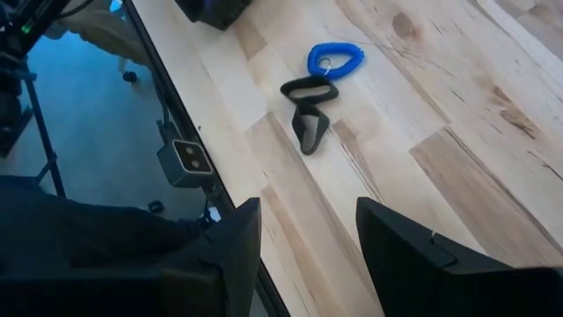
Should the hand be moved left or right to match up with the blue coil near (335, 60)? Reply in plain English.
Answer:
Compared with the jaws, the blue coil near (335, 60) is off to the right.
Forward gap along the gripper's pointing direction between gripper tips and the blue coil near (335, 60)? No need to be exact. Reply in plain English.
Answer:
Counting only the direction the gripper points, the blue coil near (335, 60) is ahead of the jaw tips by 218 millimeters.
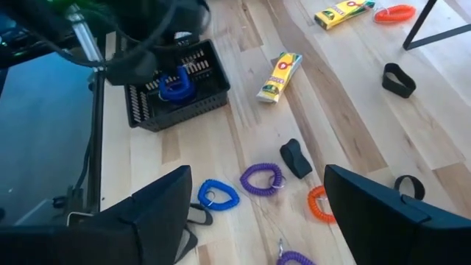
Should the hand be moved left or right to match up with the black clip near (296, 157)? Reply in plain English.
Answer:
Compared with the jaws, the black clip near (296, 157) is off to the right.
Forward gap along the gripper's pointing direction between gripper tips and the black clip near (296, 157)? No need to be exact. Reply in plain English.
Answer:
Counting only the direction the gripper points, the black clip near (296, 157) is ahead of the jaw tips by 178 millimeters.
